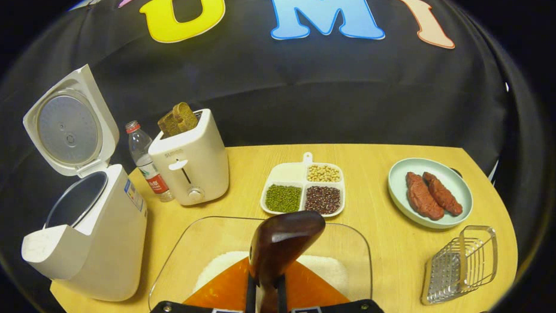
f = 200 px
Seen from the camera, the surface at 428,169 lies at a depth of 35cm.
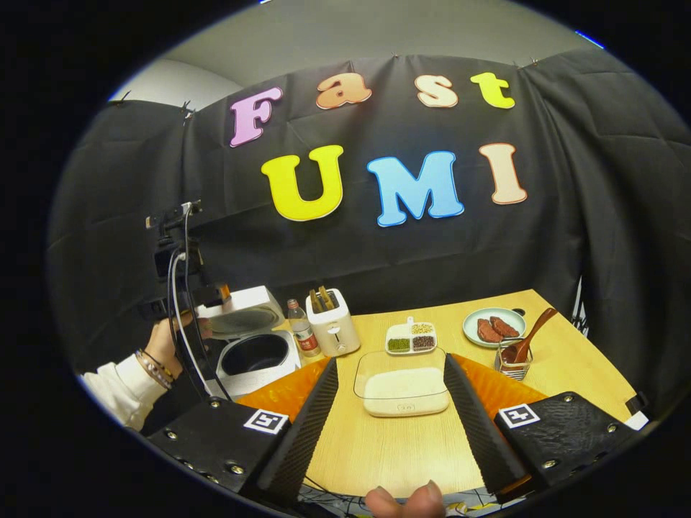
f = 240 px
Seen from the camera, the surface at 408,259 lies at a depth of 88cm.
